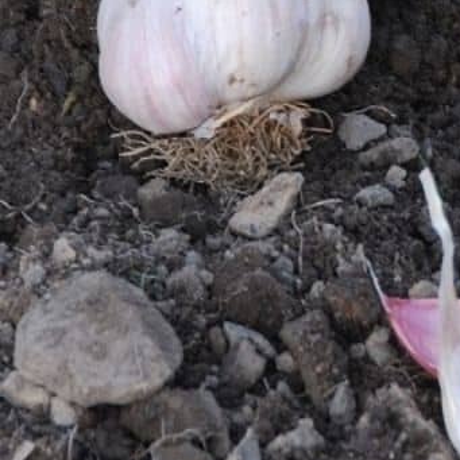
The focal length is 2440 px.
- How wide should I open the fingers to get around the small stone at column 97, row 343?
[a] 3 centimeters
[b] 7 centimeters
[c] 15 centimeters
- [a] 3 centimeters
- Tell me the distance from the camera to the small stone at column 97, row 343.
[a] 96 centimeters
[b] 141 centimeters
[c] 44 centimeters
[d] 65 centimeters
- [c] 44 centimeters
